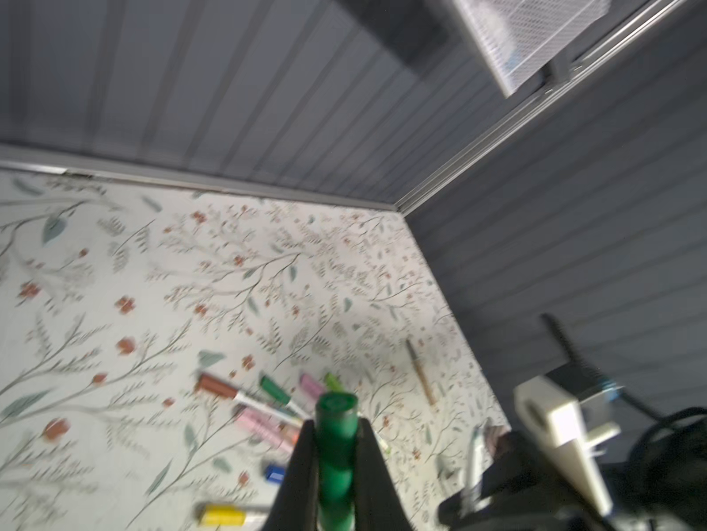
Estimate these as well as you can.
### Which of these is closer to the viewer: the spot at pixel (388, 54) or the green cap at (336, 407)?
A) the spot at pixel (388, 54) B) the green cap at (336, 407)
B)

### Does the camera see the spot at pixel (600, 397) at a greater distance than the spot at pixel (188, 201)?
A) Yes B) No
B)

### Does the spot at pixel (353, 285) lie farther from the camera than the spot at pixel (519, 128)?
A) Yes B) No
B)

### Distance of the spot at pixel (237, 62) from camera < 30 inches?
A) Yes B) No
A)

### depth from camera for the spot at pixel (96, 38)
A) 6.9 inches B) 10.0 inches
B)

### How much is the distance from the green cap at (336, 407) to the spot at pixel (600, 397)?
A) 80.9 inches B) 8.2 inches C) 17.6 inches D) 37.7 inches
B)

### What is the Euclidean distance between the spot at pixel (188, 201) and the spot at pixel (96, 38)?
A) 6.9 inches B) 2.8 inches C) 4.4 inches D) 1.7 inches
A)

